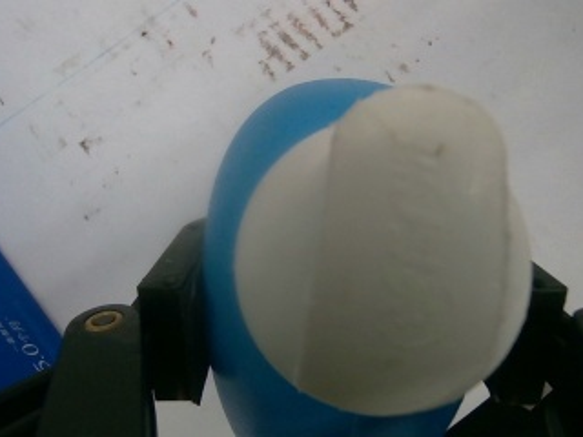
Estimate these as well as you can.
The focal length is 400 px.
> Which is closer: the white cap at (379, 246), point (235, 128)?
white cap at (379, 246)
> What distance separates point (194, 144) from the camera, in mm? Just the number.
234
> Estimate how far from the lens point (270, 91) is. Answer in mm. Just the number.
236
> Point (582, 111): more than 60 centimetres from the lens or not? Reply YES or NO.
NO
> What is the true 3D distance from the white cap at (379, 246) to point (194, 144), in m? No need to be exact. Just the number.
0.20
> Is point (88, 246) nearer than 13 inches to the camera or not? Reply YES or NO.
YES
